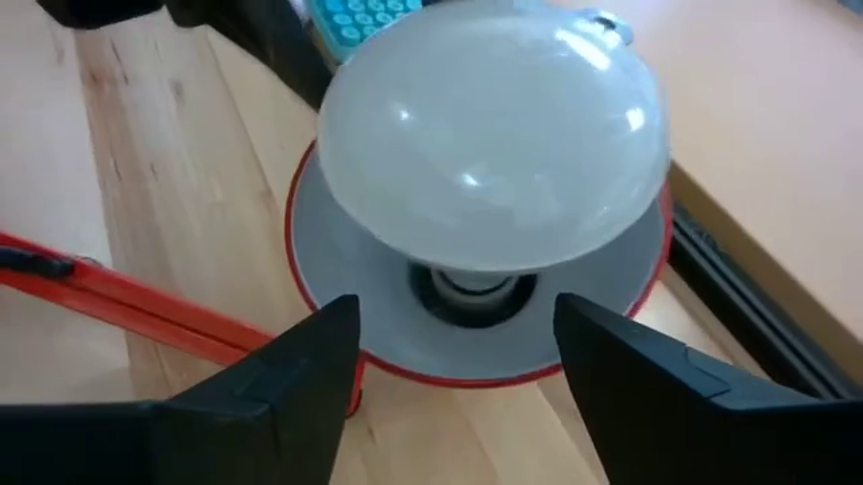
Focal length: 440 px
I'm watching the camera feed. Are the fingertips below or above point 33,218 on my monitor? below
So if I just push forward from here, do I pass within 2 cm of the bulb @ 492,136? no
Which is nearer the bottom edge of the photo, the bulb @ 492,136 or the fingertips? the fingertips
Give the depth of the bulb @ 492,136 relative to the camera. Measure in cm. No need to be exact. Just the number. 11
